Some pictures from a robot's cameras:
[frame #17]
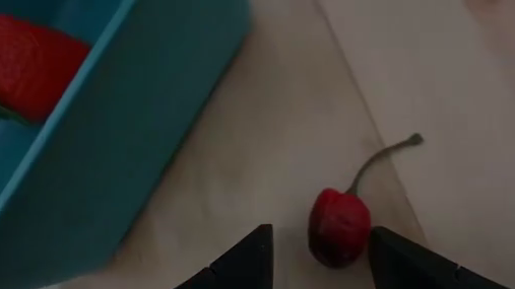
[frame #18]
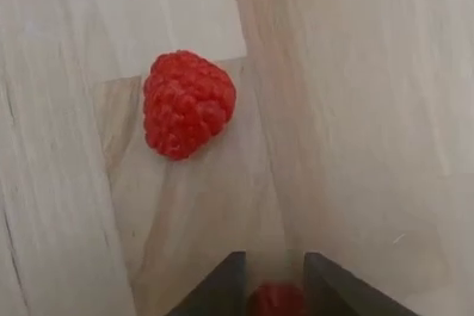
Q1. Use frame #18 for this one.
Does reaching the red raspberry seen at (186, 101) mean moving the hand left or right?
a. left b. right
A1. a

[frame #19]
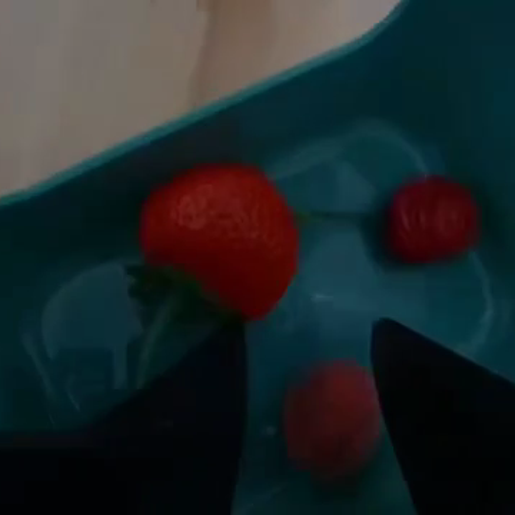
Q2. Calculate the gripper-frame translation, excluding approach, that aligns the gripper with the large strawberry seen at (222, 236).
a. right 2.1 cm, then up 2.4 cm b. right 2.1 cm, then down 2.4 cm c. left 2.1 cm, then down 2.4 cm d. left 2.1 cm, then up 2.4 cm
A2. d

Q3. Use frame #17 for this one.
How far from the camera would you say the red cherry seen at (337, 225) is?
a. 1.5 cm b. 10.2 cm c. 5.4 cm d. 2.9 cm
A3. b

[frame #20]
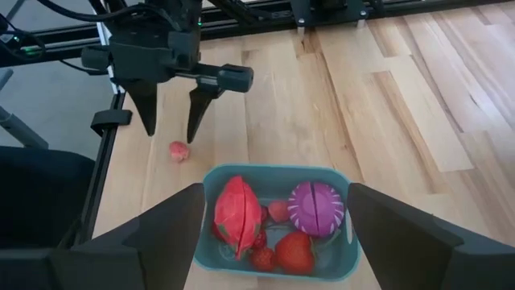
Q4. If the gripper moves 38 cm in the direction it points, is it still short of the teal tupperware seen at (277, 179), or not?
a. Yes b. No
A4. b

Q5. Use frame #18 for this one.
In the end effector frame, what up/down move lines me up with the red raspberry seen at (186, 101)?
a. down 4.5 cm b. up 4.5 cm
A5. b

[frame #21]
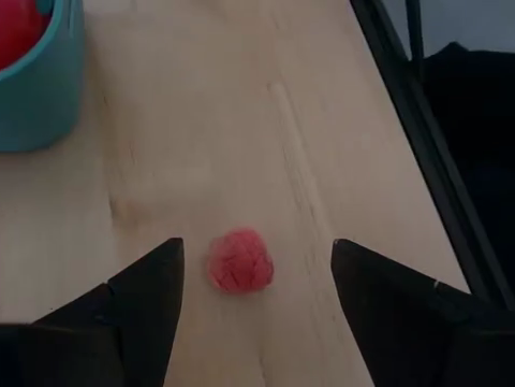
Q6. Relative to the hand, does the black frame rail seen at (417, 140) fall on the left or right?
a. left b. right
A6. b

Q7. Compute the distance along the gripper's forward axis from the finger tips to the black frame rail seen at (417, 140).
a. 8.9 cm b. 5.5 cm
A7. a

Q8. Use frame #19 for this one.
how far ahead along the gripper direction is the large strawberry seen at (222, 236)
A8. 0.6 cm

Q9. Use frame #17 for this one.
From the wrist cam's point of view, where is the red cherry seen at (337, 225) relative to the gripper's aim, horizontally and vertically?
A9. Right 0.4 cm, then up 0.9 cm

